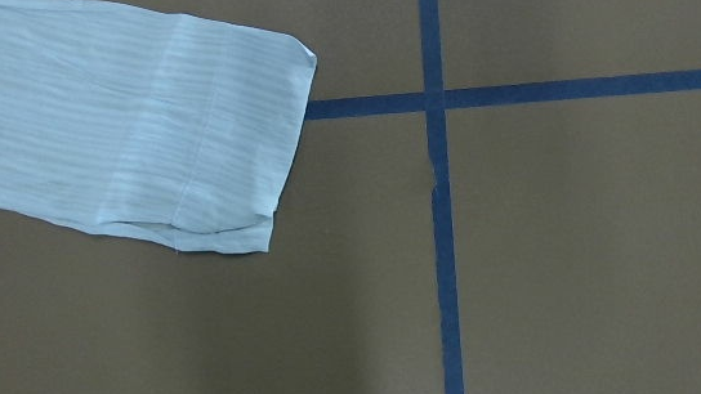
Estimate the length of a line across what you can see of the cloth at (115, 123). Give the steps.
Actual size ~ 12.3 cm
Endpoints: (96, 233), (137, 8)
Size in the image = sqrt((137 - 96)**2 + (233 - 8)**2) = 229 px
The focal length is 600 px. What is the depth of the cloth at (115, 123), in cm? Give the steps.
Distance = focal length * actual size / size in the image = 600 * 12.3 / 229 = 32.2 cm
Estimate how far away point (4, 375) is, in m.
0.321
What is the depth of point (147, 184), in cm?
31.5
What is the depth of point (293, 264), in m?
0.313
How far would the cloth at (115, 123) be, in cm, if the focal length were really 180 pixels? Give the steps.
Distance = focal length * actual size / size in the image = 180 * 12.3 / 229 = 9.7 cm
